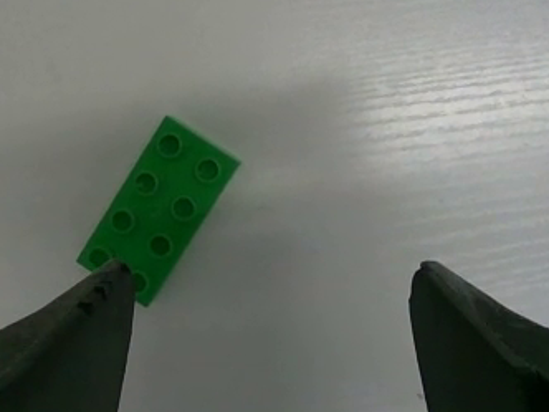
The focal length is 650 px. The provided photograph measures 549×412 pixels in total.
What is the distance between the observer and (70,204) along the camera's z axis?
0.24m

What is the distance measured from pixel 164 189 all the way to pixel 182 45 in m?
0.05

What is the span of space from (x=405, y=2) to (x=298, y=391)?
14.8 centimetres

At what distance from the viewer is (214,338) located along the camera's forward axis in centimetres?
24.7

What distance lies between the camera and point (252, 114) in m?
0.24

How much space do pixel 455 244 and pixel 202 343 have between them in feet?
0.33

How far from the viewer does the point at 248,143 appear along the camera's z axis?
0.778ft

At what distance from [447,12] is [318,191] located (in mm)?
79

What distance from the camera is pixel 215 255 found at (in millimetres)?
243

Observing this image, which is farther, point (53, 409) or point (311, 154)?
point (311, 154)

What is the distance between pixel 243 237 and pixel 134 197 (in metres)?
0.04

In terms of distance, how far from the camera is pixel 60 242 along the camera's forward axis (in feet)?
0.81

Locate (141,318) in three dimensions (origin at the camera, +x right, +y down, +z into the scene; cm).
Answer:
(-5.0, 4.2, 24.7)

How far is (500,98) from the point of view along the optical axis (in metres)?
0.23

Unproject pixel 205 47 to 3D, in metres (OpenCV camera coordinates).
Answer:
(-0.025, -0.058, 0.234)

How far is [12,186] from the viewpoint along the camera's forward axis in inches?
9.64

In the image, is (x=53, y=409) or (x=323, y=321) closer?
(x=53, y=409)

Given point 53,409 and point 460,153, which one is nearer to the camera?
point 53,409

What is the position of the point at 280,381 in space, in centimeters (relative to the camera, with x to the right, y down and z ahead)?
(0.2, 6.5, 24.7)

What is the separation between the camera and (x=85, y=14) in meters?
0.24

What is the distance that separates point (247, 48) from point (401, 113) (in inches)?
2.37
